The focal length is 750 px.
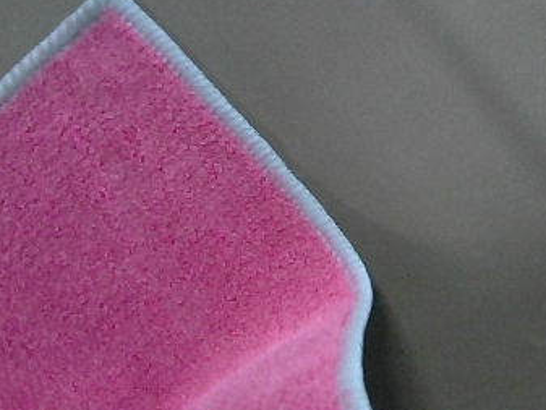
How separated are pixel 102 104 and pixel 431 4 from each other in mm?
107

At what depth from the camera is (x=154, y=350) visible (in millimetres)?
254

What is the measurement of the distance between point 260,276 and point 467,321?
68 millimetres

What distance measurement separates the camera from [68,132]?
243mm

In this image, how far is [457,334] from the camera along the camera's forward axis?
241mm

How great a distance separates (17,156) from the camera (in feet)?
0.81

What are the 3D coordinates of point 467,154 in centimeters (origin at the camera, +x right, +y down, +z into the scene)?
(6.0, -1.6, 22.8)

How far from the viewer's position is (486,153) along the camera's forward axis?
227 mm

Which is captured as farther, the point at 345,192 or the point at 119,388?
the point at 119,388

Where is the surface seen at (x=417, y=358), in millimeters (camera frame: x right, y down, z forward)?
(47, 50, 244)

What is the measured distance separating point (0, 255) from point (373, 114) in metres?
0.13

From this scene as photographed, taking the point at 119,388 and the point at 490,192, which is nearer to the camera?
the point at 490,192

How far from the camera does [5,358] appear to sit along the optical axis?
0.26 meters

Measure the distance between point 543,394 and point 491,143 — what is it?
0.09 m

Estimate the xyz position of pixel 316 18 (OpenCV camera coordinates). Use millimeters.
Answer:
(13, -57, 226)

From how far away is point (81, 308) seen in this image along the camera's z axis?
0.26m

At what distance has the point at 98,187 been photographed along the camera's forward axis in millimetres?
245

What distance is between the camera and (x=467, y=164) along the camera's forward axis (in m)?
0.23

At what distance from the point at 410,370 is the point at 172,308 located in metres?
0.08

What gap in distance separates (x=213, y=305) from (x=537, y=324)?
0.10m
